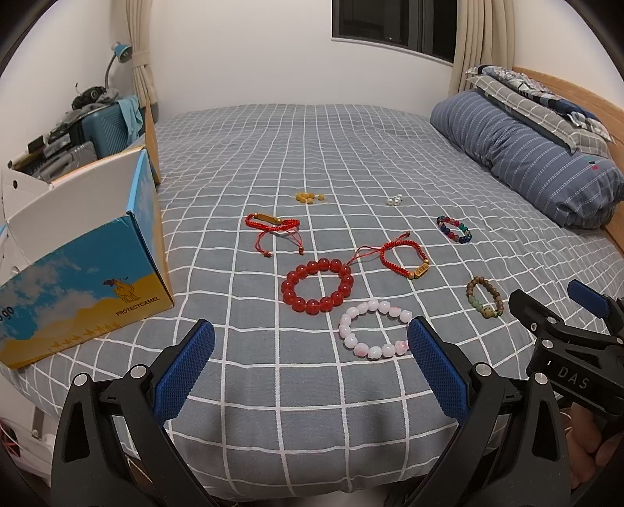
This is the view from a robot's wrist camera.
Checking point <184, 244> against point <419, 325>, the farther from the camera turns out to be point <184, 244>.
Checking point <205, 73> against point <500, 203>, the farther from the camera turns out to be point <205, 73>.
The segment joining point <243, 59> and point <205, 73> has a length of 211mm.
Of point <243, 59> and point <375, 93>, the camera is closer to point <243, 59>.
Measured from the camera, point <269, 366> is 177mm away.
